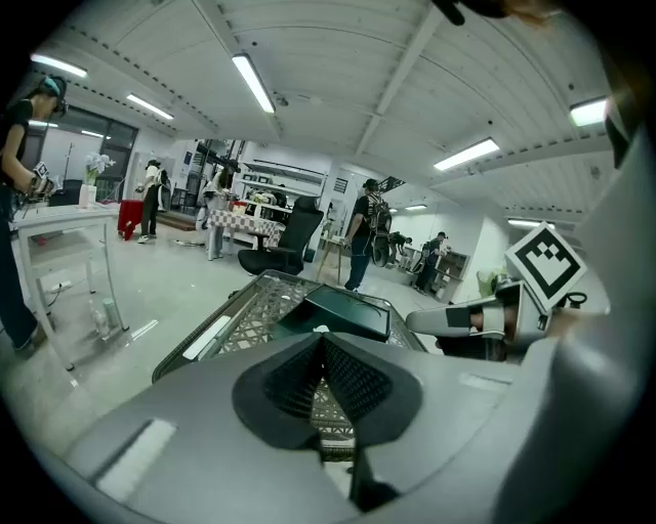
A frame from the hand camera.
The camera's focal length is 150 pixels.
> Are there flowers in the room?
Yes, there are white flowers in a vase on the table at the left.
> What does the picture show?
A wide-angle view from a gripper in a bright, white-walled workspace, with a dark box on a lattice-topped table ahead and several people standing around the room.
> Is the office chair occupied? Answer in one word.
No
> What's the distance to the box at (337, 313) from the camera position?
Close to 0.39 metres.
> How far would I have to move to get from point (331, 178) to the box at (337, 313) in a straight line?
Around 3.70 metres, point to point.
